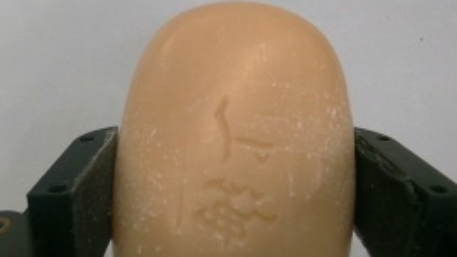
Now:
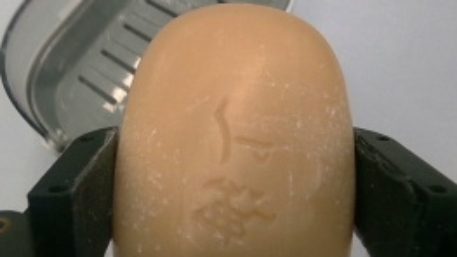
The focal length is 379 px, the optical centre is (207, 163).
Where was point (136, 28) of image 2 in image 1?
out of view
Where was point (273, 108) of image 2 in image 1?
moved
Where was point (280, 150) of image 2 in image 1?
moved
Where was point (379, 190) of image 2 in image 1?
on the gripper
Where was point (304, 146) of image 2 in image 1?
moved
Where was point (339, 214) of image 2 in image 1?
on the gripper
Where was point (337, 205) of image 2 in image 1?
on the gripper
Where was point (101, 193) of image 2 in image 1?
on the gripper
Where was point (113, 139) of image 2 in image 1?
on the gripper
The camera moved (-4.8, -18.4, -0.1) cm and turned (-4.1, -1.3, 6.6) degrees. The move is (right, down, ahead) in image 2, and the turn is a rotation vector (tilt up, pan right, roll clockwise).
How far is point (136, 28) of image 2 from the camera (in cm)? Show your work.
Match in image 1: out of view, so can't triangulate
Estimated depth ≈ 17.2 cm
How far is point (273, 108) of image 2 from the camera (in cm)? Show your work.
Match in image 1: it moved, so can't triangulate
Estimated depth ≈ 8.0 cm
